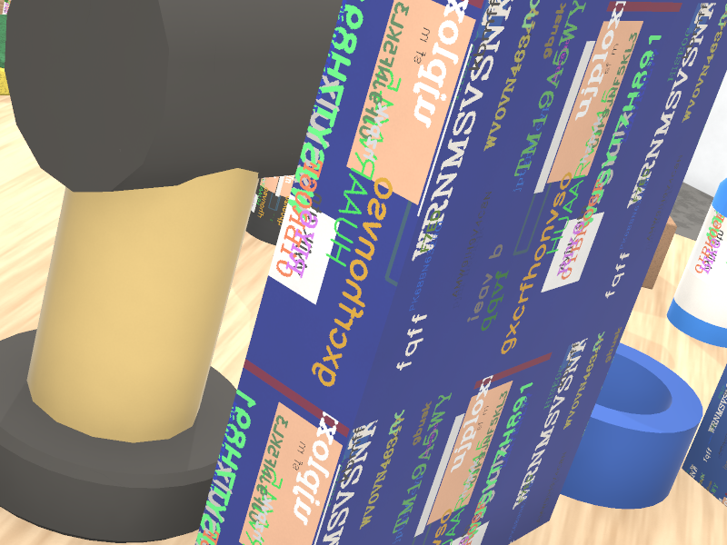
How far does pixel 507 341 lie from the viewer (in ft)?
1.733

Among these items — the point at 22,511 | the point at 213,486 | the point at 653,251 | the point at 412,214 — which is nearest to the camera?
the point at 412,214

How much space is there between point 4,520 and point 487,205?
246mm

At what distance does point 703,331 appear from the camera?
3.108 feet

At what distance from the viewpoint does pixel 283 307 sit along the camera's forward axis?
0.472 m

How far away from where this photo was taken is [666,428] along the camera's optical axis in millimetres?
691

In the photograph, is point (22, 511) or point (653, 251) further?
point (653, 251)

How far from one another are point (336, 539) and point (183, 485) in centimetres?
9.1

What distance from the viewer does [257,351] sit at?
1.586ft

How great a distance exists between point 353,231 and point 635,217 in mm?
174

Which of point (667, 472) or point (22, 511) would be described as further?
point (667, 472)

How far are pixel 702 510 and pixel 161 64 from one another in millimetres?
415

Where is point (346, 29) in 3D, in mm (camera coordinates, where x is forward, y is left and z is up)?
(437, 6, 80)

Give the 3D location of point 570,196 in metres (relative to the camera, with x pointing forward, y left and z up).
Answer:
(0.512, -0.080, 0.029)

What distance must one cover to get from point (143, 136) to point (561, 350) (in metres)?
0.209

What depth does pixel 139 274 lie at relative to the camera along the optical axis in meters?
0.532

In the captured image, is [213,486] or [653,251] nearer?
[213,486]

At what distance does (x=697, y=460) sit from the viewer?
0.751 meters

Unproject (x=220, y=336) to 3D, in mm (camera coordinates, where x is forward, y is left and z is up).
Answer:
(753, 81, -36)

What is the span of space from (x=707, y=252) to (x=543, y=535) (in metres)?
0.352

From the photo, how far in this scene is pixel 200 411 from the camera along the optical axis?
0.603m

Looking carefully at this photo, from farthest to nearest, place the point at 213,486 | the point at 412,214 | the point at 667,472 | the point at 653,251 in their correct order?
the point at 667,472
the point at 653,251
the point at 213,486
the point at 412,214

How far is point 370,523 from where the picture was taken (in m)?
0.507
